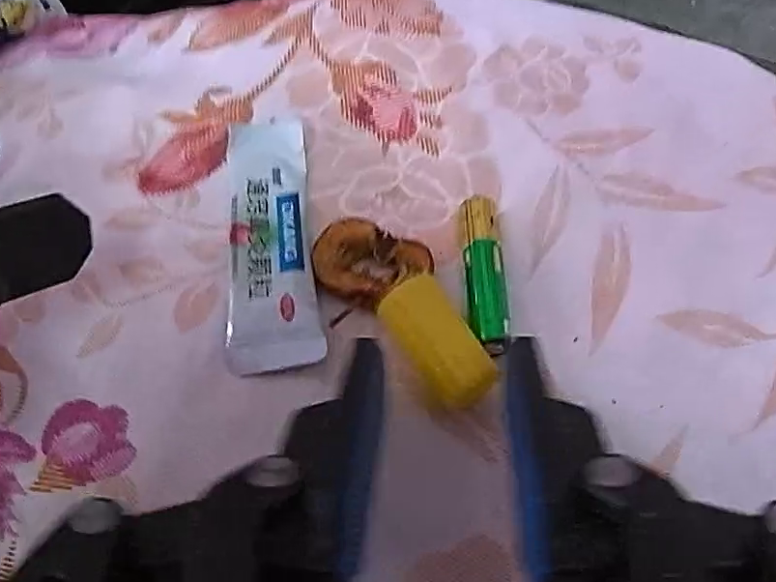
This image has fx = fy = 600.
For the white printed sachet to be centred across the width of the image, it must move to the right.
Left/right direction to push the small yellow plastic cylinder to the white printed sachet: left.
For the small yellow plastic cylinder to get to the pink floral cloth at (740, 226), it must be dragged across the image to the right.
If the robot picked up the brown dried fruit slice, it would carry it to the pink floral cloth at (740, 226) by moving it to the right in the frame.
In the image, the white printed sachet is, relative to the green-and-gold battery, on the left.
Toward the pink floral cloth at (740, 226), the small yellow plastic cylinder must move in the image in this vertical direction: up.
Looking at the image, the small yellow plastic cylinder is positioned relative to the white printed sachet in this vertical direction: down.
